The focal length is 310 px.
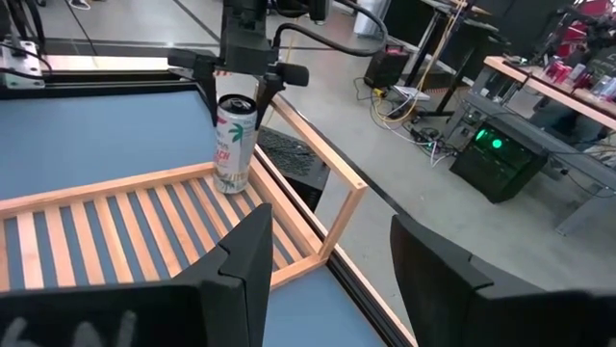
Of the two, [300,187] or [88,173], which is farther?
[300,187]

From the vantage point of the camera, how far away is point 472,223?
2.15 meters

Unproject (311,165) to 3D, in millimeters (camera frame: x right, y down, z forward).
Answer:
(-9, -34, 1128)

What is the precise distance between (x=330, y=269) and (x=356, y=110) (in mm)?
2700

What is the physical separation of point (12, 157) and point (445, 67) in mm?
3642

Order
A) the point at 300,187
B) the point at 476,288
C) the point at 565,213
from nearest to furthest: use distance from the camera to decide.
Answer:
the point at 476,288 < the point at 300,187 < the point at 565,213

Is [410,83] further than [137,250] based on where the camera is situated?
Yes

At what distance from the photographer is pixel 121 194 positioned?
454mm

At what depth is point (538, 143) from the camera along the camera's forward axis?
222.9 centimetres

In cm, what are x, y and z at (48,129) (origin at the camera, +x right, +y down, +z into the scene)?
(-43.7, -7.4, 50.6)

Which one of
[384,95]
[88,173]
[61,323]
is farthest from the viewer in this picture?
[384,95]

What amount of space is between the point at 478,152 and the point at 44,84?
2.64m

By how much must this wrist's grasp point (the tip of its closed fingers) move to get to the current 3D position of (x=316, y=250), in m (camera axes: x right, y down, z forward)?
(-0.007, 0.093, 0.353)

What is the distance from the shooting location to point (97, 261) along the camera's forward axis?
1.226ft

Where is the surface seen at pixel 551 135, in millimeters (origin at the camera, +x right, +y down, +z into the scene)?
(1840, -303, 2381)

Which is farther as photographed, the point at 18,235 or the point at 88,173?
the point at 88,173

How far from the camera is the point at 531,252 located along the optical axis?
2088 mm

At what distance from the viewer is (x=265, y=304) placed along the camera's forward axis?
8.5cm

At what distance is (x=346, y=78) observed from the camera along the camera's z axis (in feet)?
11.97

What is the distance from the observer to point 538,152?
220.2 centimetres

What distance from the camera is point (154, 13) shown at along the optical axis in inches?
134.48

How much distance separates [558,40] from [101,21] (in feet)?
13.46

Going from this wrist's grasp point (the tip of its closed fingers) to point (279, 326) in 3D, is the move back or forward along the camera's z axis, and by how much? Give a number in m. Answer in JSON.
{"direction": "forward", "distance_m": 0.279}

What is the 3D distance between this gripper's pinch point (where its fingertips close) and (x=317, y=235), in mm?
407

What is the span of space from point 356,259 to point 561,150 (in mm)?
1792

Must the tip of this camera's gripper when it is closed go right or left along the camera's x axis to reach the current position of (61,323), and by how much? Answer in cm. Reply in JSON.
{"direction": "left", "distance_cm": 3.8}

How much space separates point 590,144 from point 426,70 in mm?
1540
